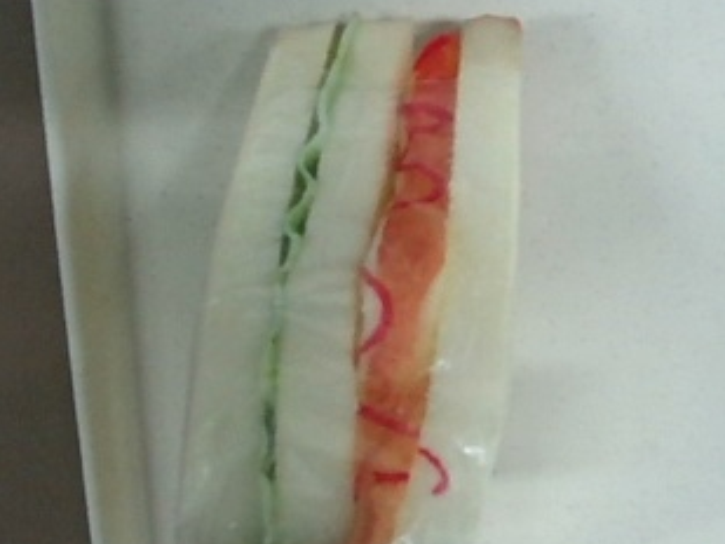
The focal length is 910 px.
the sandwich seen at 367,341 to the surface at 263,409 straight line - 0.017 m
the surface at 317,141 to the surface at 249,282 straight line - 0.030 m
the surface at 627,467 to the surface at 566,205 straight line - 0.073 m
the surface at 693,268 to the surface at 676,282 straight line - 0.005 m
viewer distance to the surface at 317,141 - 0.158 m
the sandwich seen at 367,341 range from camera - 0.135 m
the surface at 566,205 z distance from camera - 0.204 m
